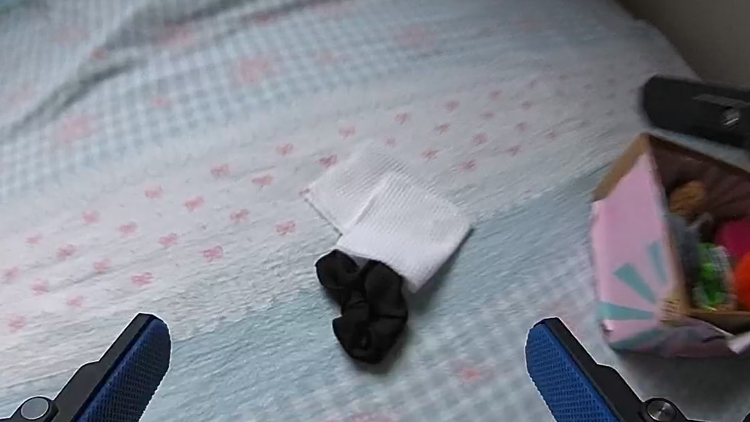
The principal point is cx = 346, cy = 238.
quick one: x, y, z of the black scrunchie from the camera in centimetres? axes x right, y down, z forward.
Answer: (1.0, 7.7, 29.0)
